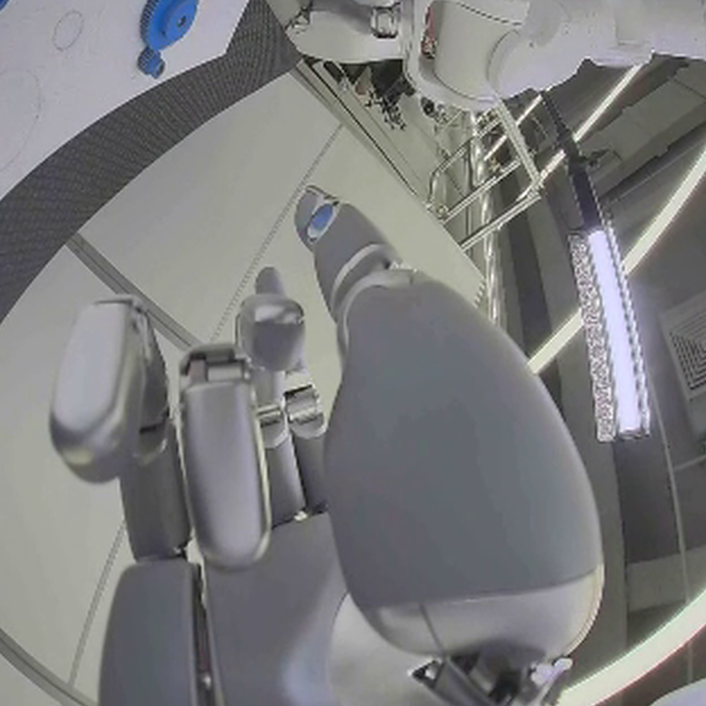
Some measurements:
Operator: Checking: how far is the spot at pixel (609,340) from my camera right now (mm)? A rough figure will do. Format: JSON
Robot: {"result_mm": 509}
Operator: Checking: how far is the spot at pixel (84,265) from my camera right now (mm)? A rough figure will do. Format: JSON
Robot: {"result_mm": 836}
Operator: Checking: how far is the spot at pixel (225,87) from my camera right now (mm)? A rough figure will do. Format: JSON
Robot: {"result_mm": 438}
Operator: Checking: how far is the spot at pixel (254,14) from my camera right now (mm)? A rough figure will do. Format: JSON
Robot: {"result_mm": 314}
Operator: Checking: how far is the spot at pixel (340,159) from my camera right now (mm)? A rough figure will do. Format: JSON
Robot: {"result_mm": 1380}
